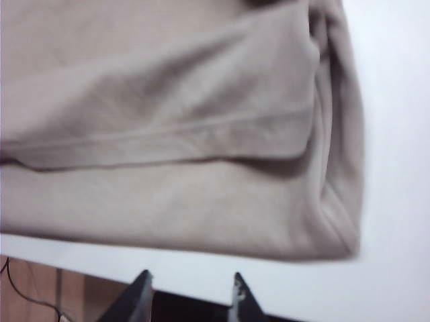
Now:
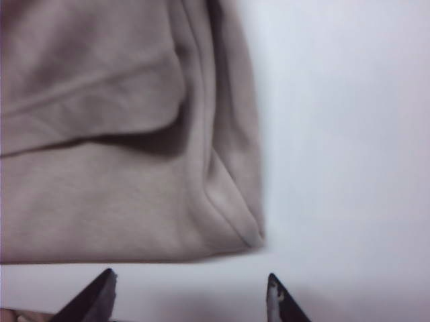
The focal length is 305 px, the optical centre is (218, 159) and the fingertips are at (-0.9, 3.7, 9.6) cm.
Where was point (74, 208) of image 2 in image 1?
[203, 209]
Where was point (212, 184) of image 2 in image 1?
[324, 201]
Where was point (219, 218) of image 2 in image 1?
[330, 227]
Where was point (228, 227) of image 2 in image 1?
[336, 236]
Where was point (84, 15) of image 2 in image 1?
[248, 74]
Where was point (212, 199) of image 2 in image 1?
[325, 212]
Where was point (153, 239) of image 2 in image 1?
[269, 238]
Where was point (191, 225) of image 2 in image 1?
[304, 230]
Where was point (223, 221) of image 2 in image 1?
[333, 230]
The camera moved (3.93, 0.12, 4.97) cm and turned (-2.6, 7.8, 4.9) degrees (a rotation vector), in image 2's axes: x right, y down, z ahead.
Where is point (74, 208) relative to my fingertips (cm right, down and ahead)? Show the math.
Match in image 1: (203, 209)
Lens distortion: small
Without the rotation = (203, 209) rotated by (2.6, -7.8, -4.9) degrees = (165, 198)
Parallax in x = 165 - 74 = 91 px
Pixels from centre = 165 - 218 = -53 px
Depth = (focal length × move right - pixels from centre × move ahead) / parallax = (305 × 3.93 - (-53) × 4.97) / 91 = (1198.65 - (-263.41)) / 91 = 1462.06 / 91 = 16.1 cm
Right of the camera = (x - centre x) × depth / focal length = (74 - 218) × 16.1 / 305 = -7.6 cm
Down from the camera = (y - centre y) × depth / focal length = (208 - 159) × 16.1 / 305 = 2.6 cm
Offset = (right, down, depth) - fingertips = (-7.6, 2.6, 16.1) - (-0.9, 3.7, 9.6) = (-6.7, -1.1, 6.5) cm
Would closing now pinch that exact spot? no
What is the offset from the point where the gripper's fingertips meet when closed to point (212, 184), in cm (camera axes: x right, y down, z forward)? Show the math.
Match in image 1: (324, 201)
Lens distortion: small
Without the rotation = (324, 201) rotated by (2.6, -7.8, -4.9) degrees = (281, 179)
Parallax in x = 281 - 212 = 69 px
Pixels from centre = 281 - 218 = 63 px
Depth = (focal length × move right - pixels from centre × move ahead) / parallax = (305 × 3.93 - 63 × 4.97) / 69 = (1198.65 - 313.11) / 69 = 885.54 / 69 = 12.8 cm
Right of the camera = (x - centre x) × depth / focal length = (212 - 218) × 12.8 / 305 = -0.3 cm
Down from the camera = (y - centre y) × depth / focal length = (184 - 159) × 12.8 / 305 = 1.0 cm
Offset = (right, down, depth) - fingertips = (-0.3, 1.0, 12.8) - (-0.9, 3.7, 9.6) = (0.6, -2.7, 3.2) cm
Would closing now pinch that exact spot? no
